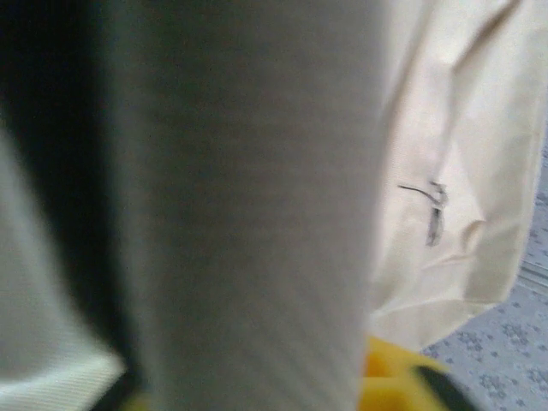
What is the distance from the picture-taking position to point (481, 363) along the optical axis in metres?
0.674

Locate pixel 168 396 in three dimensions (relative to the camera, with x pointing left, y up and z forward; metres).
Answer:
(0.020, -0.034, 0.059)

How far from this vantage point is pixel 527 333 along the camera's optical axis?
0.671 meters

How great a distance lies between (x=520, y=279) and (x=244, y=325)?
2.794ft

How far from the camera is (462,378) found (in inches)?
26.46

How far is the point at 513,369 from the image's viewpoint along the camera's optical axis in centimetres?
65.1

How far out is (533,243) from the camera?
644 mm

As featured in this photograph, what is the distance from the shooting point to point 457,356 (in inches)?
27.36

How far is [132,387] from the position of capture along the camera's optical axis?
5.7cm

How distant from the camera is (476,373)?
0.668 m

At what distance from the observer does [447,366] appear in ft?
2.272

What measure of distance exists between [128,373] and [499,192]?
0.291 metres

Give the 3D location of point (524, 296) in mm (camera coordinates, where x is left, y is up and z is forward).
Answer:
(-522, -192, 705)

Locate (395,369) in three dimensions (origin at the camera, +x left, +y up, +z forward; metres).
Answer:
(-0.023, -0.032, 0.065)
